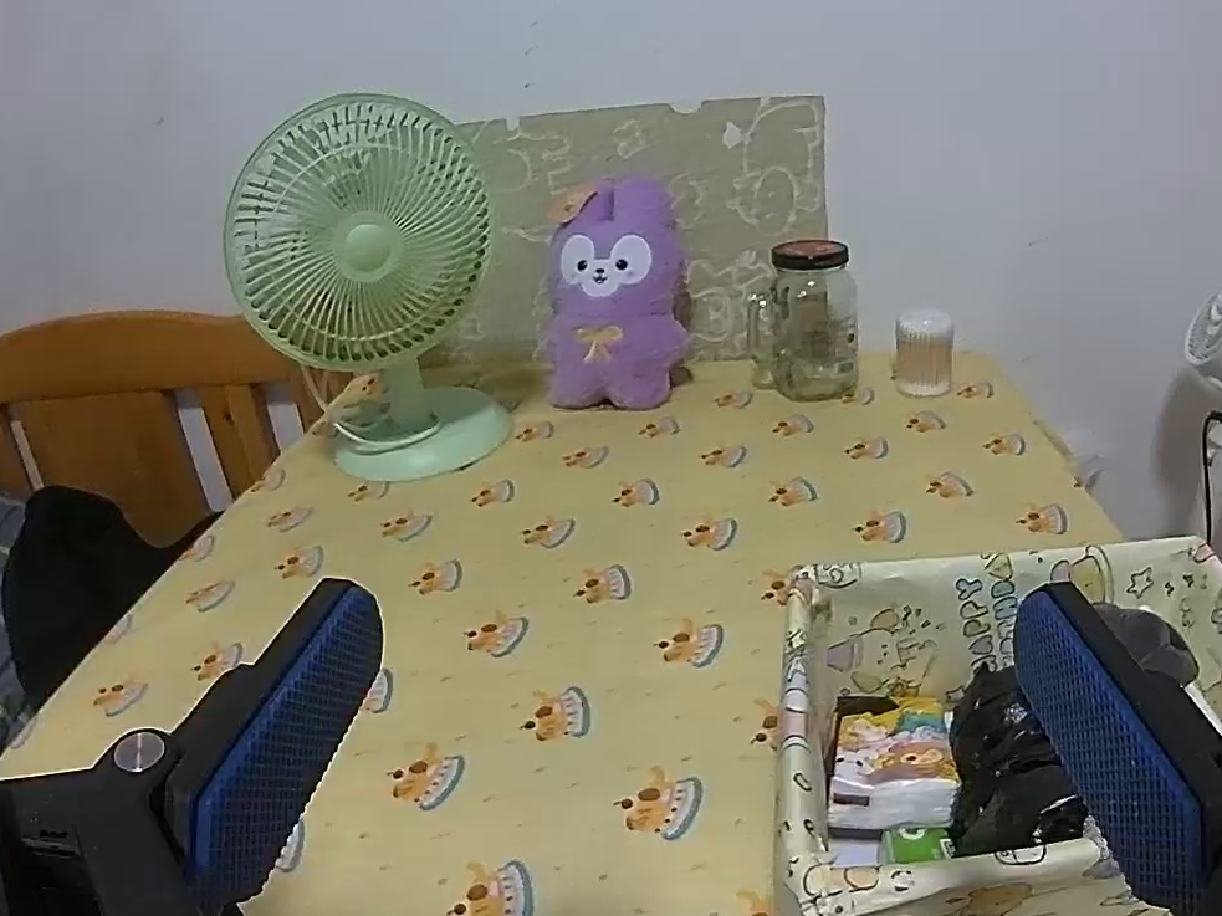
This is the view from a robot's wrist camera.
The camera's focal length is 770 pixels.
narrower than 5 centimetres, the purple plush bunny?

no

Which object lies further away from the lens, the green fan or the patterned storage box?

Of the green fan and the patterned storage box, the more distant from the viewpoint is the green fan.

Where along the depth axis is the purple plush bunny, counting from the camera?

The purple plush bunny appears at a camera distance of 71.0 centimetres.

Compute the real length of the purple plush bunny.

A ruler laid along the purple plush bunny would read about 22.6 centimetres.

